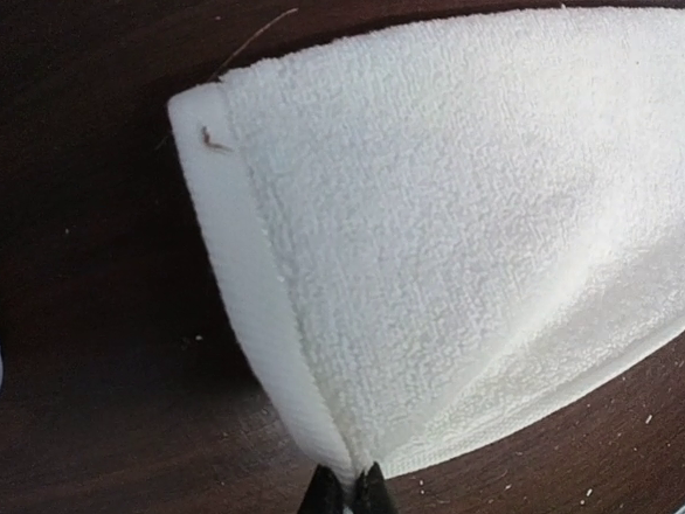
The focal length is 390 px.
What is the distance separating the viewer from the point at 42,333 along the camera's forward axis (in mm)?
101

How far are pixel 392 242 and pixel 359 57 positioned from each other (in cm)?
5.2

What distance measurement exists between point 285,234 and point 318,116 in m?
0.033

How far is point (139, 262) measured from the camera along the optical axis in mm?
102

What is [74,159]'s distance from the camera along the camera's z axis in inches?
3.68

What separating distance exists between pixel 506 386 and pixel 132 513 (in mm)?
153

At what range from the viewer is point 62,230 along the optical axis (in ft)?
0.317

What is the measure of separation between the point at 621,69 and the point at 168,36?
151 millimetres

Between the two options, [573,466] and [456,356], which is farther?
[573,466]

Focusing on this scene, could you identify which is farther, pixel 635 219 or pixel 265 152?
pixel 635 219

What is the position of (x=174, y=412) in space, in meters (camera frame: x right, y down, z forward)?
(-0.055, 0.050, 0.113)

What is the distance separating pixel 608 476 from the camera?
155 millimetres

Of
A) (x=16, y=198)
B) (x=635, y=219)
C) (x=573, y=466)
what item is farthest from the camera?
(x=573, y=466)

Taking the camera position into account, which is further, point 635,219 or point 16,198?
point 635,219

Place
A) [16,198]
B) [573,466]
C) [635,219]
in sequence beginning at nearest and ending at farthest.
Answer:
[16,198]
[635,219]
[573,466]

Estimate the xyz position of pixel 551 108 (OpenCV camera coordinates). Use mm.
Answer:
(67, -48, 108)

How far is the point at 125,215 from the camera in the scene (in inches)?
3.90

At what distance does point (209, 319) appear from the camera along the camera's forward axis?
0.109m

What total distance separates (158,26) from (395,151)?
0.252ft

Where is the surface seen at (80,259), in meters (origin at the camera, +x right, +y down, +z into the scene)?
(-0.078, 0.000, 0.099)

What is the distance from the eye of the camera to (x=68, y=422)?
0.108 meters

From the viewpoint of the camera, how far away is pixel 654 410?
15.1cm
